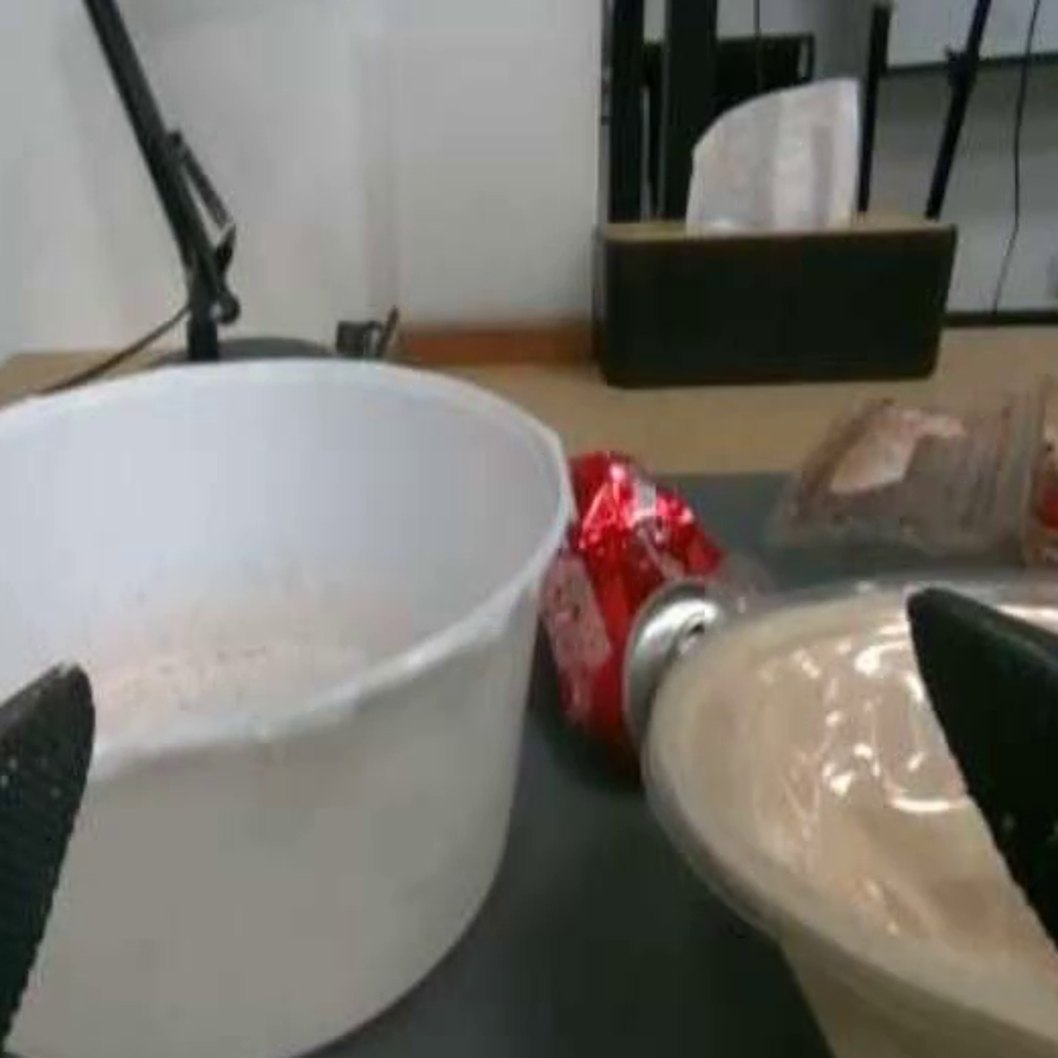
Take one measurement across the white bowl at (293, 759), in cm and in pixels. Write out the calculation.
Physical size: about 21.9 cm
Edge pixels: (58, 396), (430, 971)
Size in pixels = sqrt((430 - 58)^2 + (971 - 396)^2) = 685 px
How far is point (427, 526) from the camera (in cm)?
36.3
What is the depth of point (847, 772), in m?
0.26
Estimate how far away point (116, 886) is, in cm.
21.2
